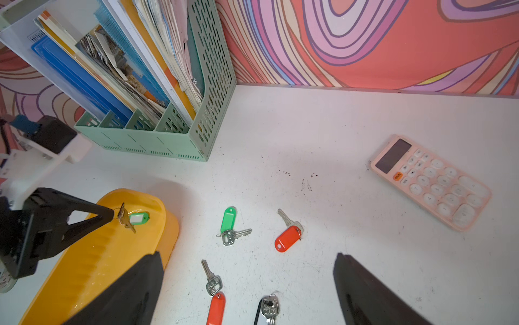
Which side of the pale pink calculator is the silver key seen at (229, 235) on in the image, left or right?
[A] left
[B] right

A

Which horizontal direction does the green key seen at (229, 215) take toward the pale pink calculator in this image, right or left?
[A] left
[B] right

B

Using the pale pink calculator as the anchor, which vertical direction in the image is the silver key seen at (229, 235)? Pick up or down.
[A] down
[B] up

A

